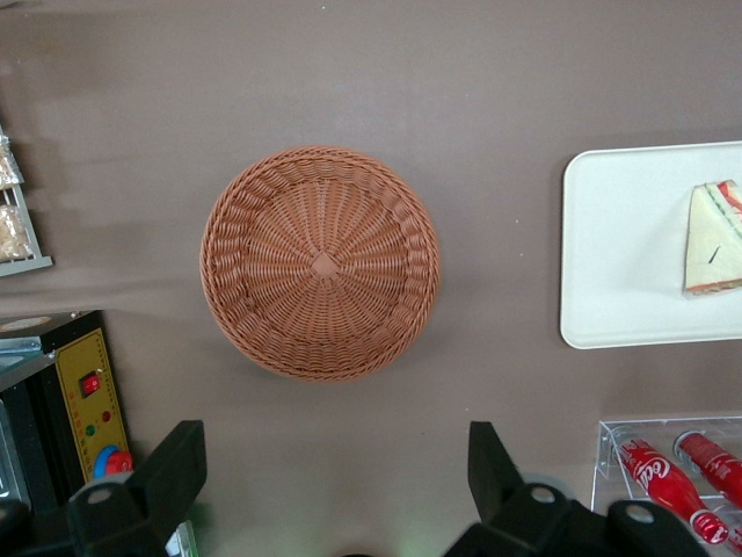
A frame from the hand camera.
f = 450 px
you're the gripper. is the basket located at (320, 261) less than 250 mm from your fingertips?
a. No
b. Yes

a

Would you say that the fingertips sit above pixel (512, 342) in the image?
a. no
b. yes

a

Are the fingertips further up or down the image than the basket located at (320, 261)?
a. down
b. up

a

